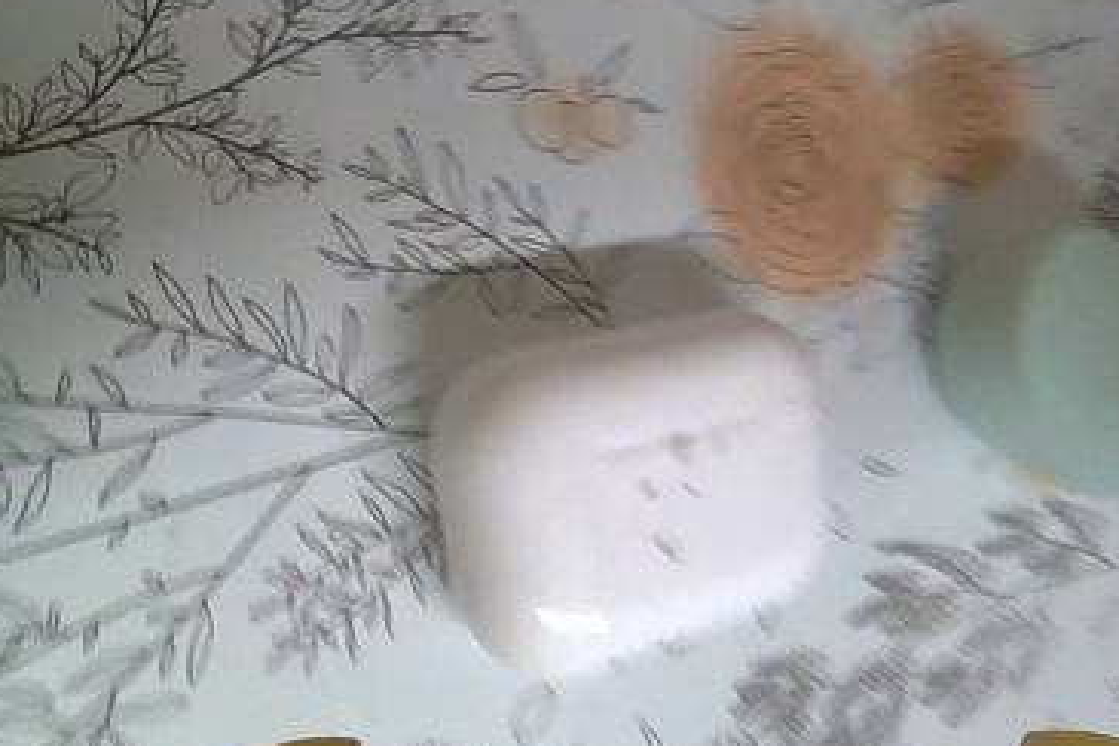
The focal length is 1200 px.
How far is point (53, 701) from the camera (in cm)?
13.5
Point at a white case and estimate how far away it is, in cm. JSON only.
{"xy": [634, 496], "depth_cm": 15.5}
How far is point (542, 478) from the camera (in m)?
0.149
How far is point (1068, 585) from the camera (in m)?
0.234
